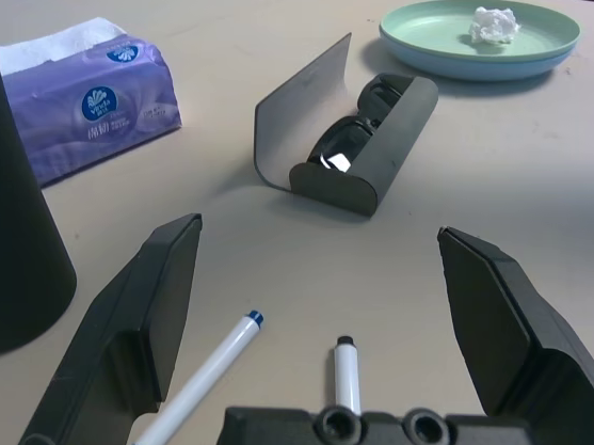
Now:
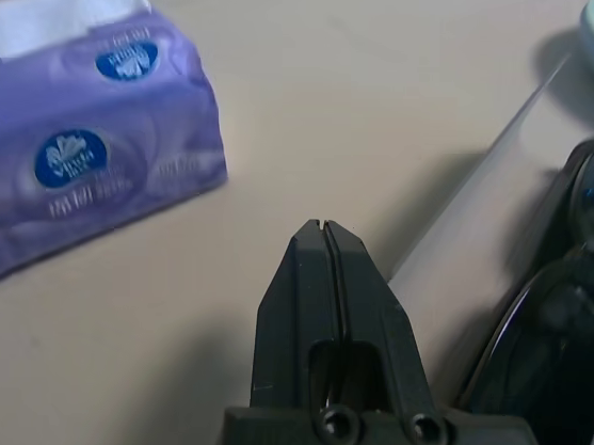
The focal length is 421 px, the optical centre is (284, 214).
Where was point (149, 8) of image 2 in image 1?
[126, 33]
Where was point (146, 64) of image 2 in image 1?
[133, 54]
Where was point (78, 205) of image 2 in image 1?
[101, 132]
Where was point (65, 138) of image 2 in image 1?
[96, 91]
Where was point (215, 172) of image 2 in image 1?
[174, 119]
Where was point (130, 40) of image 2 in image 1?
[121, 46]
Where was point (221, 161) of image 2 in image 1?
[176, 112]
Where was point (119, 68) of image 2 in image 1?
[119, 56]
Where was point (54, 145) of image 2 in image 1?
[91, 95]
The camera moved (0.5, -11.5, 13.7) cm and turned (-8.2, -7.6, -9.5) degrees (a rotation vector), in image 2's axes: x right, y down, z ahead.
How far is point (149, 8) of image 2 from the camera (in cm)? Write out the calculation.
Same point in image 1: (126, 33)
Lens distortion: small
With the camera's turn undone = (126, 33) rotated by (8.2, 7.6, 9.5) degrees = (215, -56)
Shift in x = 215 - 149 = 66 px
Pixels from centre = 215 - 284 = -69 px
Depth = (focal length * move right - pixels from centre * move ahead) / shift = (421 * 0.5 - (-69) * 13.7) / 66 = (210.5 - (-945.3)) / 66 = 1155.8 / 66 = 17.5 cm
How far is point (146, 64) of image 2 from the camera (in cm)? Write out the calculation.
Same point in image 1: (133, 54)
Lens distortion: small
With the camera's turn undone = (133, 54) rotated by (8.2, 7.6, 9.5) degrees = (219, -32)
Shift in y = -32 - 64 = -96 px
Pixels from centre = -32 - 214 = -246 px
Depth = (focal length * move down - pixels from centre * move ahead) / shift = (421 * (-11.5) - (-246) * 13.7) / (-96) = (-4841.5 - (-3370.2)) / (-96) = -1471.3 / (-96) = 15.3 cm
